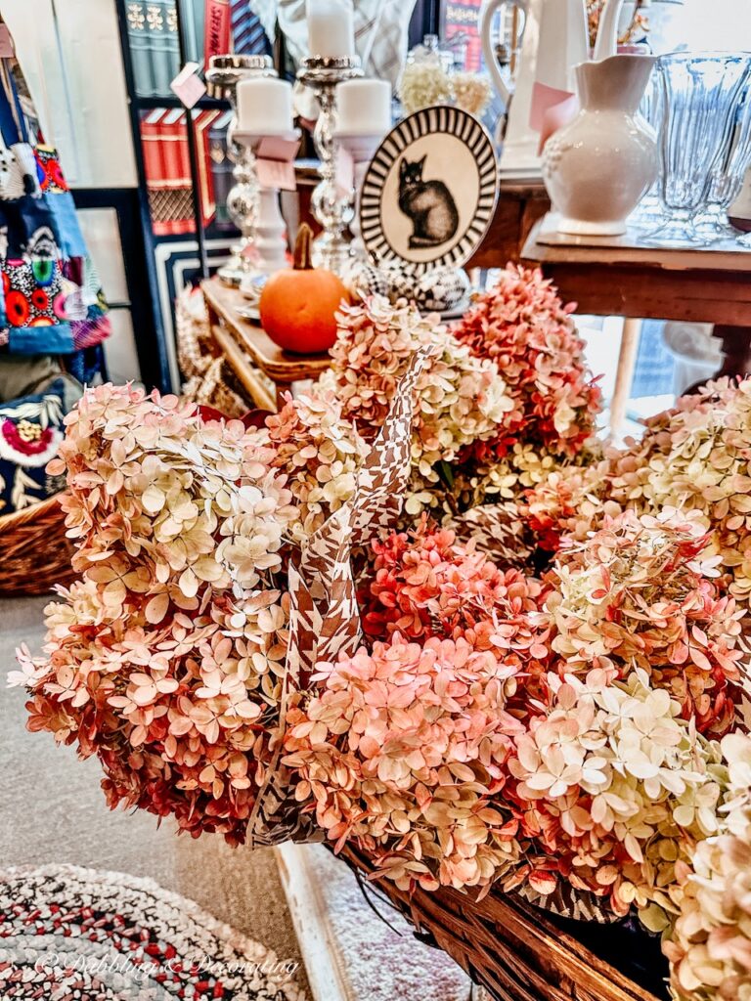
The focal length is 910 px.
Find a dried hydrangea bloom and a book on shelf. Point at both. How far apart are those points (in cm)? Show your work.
Dried hydrangea bloom: pixel (164, 699), depth ≈ 43.4 cm
Book on shelf: pixel (167, 171), depth ≈ 189.9 cm
Gap in the image plane ≈ 85.3 cm
Depth gap = 189.9 − 43.4 = 146.5 cm
Straight-line distance = √(gap in the image plane² + depth gap²) = √(85.3² + 146.5²) = 169.5 cm
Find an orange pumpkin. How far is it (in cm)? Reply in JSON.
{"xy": [301, 302], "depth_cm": 91.3}
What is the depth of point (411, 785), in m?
0.416
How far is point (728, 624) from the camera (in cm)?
43.1
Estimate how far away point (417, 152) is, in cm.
87.5
